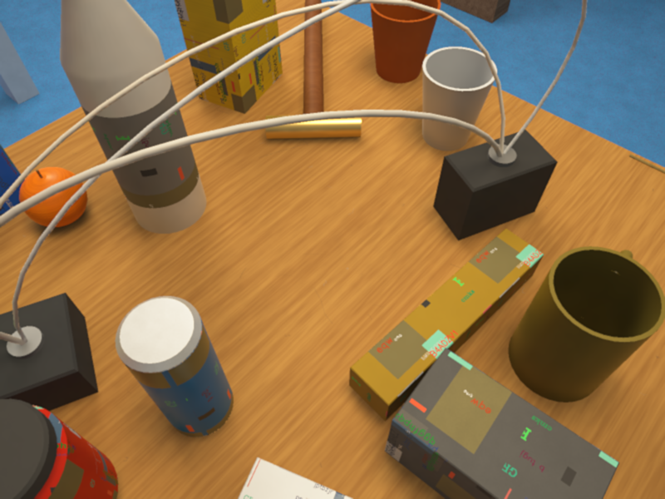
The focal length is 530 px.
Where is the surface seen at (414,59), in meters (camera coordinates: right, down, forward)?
(0.102, -0.237, 0.654)

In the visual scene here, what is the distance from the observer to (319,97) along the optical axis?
632 mm

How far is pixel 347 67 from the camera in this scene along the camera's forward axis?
706mm

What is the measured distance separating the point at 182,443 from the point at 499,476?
0.239 metres

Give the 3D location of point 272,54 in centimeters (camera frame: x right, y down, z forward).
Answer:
(-7.5, -24.4, 65.7)

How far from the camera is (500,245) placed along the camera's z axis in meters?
0.481

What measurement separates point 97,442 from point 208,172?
11.84 inches

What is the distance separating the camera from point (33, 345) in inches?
16.11

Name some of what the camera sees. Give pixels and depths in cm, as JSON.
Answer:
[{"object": "cup", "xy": [454, 101], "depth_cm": 54.1}, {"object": "box", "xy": [490, 441], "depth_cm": 34.2}, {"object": "hammer", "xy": [314, 93], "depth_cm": 63.3}, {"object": "mug", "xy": [597, 303], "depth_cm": 43.0}]

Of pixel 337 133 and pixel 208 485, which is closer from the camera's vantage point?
pixel 208 485

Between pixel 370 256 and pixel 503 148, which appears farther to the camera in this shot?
pixel 370 256

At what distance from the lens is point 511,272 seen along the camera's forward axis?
1.521ft

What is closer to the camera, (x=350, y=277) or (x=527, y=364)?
(x=527, y=364)

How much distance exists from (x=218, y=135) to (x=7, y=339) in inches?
9.44

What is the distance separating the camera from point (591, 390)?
16.45 inches

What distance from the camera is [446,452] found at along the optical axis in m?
0.338

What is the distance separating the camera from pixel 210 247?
1.736ft

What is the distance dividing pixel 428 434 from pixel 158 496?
20.8 cm
